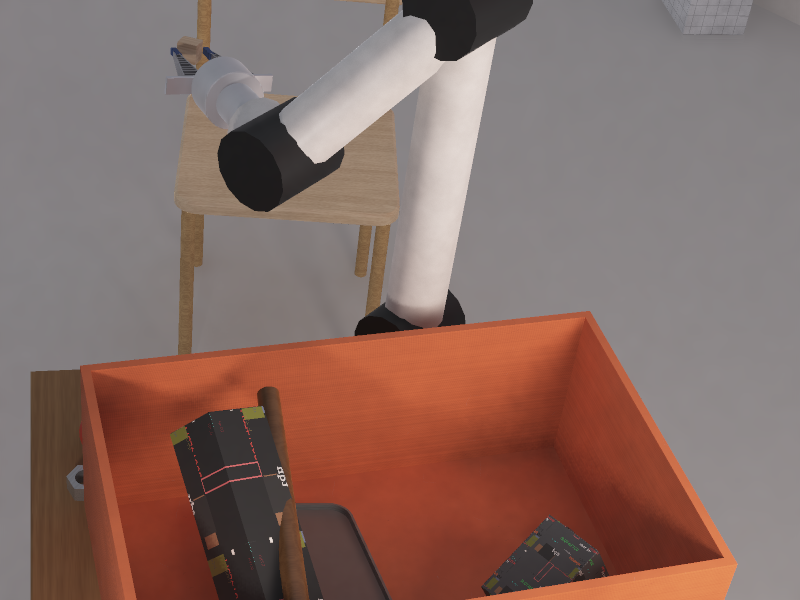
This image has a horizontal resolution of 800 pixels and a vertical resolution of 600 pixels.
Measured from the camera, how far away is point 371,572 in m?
1.72

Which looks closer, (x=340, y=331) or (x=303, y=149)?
(x=303, y=149)

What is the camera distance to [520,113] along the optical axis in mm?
4179

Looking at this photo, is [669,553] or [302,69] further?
[302,69]

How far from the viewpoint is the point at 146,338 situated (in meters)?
3.29

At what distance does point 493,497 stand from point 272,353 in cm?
35.3

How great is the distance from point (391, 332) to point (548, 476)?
309 mm

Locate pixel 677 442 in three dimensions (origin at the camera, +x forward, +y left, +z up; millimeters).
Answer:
(3224, -587, -302)

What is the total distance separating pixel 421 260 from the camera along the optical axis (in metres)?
1.76

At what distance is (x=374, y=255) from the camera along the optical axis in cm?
302.9

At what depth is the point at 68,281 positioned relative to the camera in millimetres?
3415

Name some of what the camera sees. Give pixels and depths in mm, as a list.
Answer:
- cube [190, 49]: 1883 mm

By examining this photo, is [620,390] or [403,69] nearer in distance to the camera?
[403,69]

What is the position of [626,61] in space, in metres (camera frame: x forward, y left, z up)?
(4.467, -0.664, 0.699)

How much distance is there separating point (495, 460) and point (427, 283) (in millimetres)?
270

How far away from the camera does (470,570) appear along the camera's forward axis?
176.8 cm

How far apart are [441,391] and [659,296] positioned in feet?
6.17

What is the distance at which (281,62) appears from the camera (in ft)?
13.94
